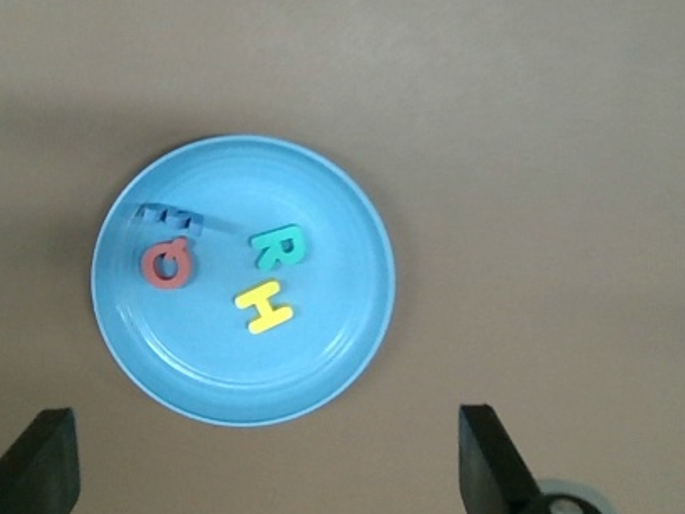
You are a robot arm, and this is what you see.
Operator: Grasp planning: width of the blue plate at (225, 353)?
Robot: 19.6 cm
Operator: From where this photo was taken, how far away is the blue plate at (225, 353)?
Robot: 44.8 cm
